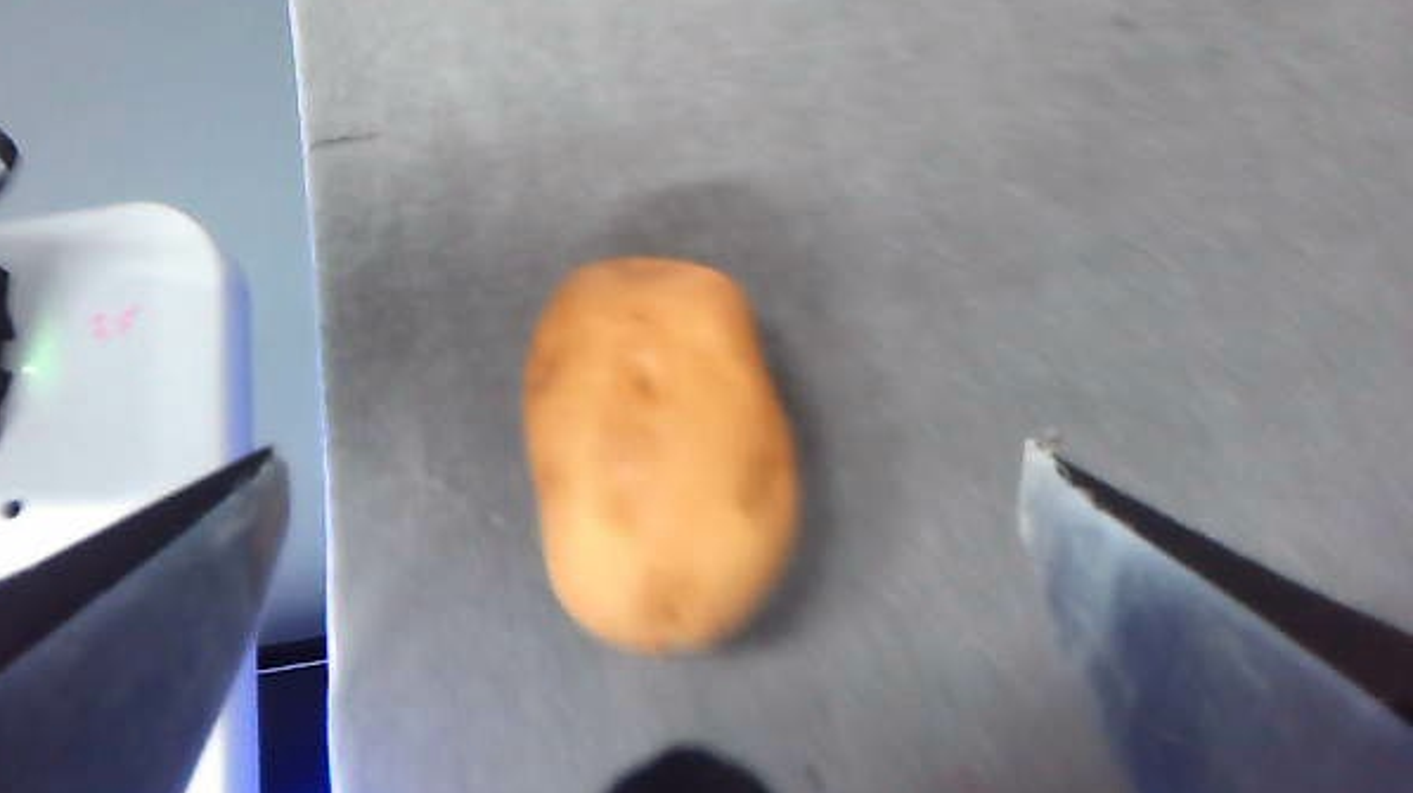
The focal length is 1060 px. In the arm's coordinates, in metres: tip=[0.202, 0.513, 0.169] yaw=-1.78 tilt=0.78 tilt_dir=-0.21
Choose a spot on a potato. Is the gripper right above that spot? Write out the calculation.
Potato: pixel (663, 467)
Going straight down, the gripper lands at: (666, 580)
Gap right in the picture ≈ -0.001 m
Gap up in the picture ≈ 0.024 m
Picture right, in the arm's axes = (cos(yaw), sin(yaw)) = (cos(-1.78), sin(-1.78)) = (-0.208, -0.978)
Picture up, in the arm's axes = (-sin(yaw), cos(yaw)) = (0.978, -0.208)
Move = gap right × picture right + gap up × picture up = -0.001 × (-0.208, -0.978) + 0.024 × (0.978, -0.208) = (0.024, -0.004) m
Goal = tip + move = (0.202, 0.513) + (0.024, -0.004) = (0.226, 0.509) m
Length of the move = √(0.024² + (-0.004)²) = 0.024 m
Lined up (within 0.02 m)? 0.024 ≥ 0.02, so no
